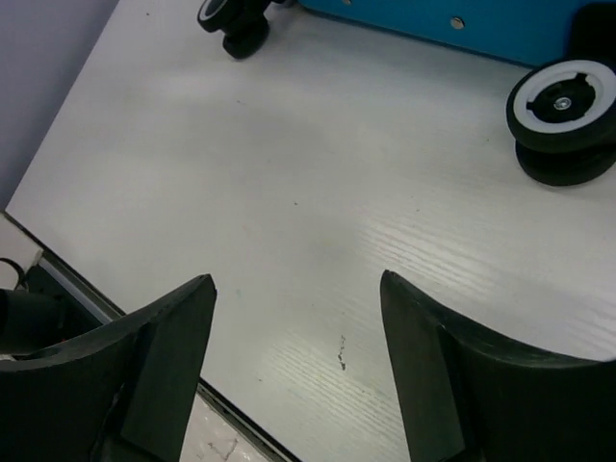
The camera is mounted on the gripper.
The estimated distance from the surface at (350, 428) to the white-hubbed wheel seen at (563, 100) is 22.7 cm.
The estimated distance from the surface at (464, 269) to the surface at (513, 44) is 14.8 cm.
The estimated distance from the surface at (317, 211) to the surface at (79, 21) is 55.3 cm.
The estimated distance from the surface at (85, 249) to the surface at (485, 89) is 43.2 cm.
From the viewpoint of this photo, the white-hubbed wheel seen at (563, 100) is 19.9 cm away.
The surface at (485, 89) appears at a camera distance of 26.8 cm.
